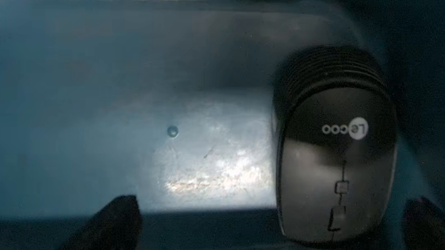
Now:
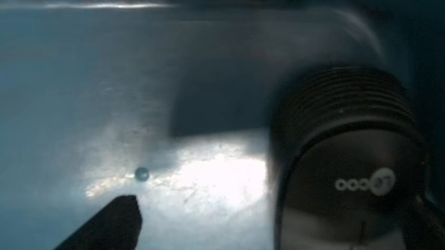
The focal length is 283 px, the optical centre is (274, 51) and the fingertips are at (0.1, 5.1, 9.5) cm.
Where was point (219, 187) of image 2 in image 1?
[233, 145]
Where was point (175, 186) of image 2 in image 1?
[198, 143]
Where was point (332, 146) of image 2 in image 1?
[319, 99]
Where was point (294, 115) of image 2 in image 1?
[291, 79]
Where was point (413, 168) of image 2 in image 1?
[381, 118]
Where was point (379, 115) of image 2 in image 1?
[356, 78]
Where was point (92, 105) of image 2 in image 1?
[137, 75]
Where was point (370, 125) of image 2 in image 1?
[349, 84]
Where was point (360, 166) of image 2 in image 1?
[340, 115]
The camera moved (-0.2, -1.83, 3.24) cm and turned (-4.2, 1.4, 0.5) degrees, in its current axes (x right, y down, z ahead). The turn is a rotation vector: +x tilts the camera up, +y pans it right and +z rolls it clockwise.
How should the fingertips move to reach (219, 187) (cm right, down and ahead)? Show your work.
In image 1: (233, 145)
Lens distortion: small
Without the rotation = (233, 145) rotated by (4.2, -1.4, -0.5) degrees = (228, 123)
Parallax in y = 123 - 187 = -64 px
Pixels from centre = 123 - 51 = 72 px
Depth = (focal length * move down - pixels from centre * move ahead) / parallax = (283 * (-1.83) - 72 * 3.24) / (-64) = (-517.89 - 233.28) / (-64) = -751.17 / (-64) = 11.7 cm
Right of the camera: about -2.3 cm
Down from the camera: about 5.3 cm
From the fingertips = (right, down, depth) - fingertips = (-2.3, 5.3, 11.7) - (0.1, 5.1, 9.5) = (-2.4, 0.2, 2.2) cm
Between the fingers? no
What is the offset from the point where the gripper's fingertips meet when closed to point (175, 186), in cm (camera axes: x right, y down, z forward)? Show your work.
In image 1: (198, 143)
Lens distortion: small
Without the rotation = (198, 143) rotated by (4.2, -1.4, -0.5) degrees = (193, 122)
Parallax in y = 122 - 186 = -64 px
Pixels from centre = 122 - 51 = 71 px
Depth = (focal length * move down - pixels from centre * move ahead) / parallax = (283 * (-1.83) - 71 * 3.24) / (-64) = (-517.89 - 230.04) / (-64) = -747.93 / (-64) = 11.7 cm
Right of the camera: about -4.1 cm
Down from the camera: about 5.2 cm
From the fingertips = (right, down, depth) - fingertips = (-4.1, 5.2, 11.7) - (0.1, 5.1, 9.5) = (-4.2, 0.1, 2.2) cm
Between the fingers? no
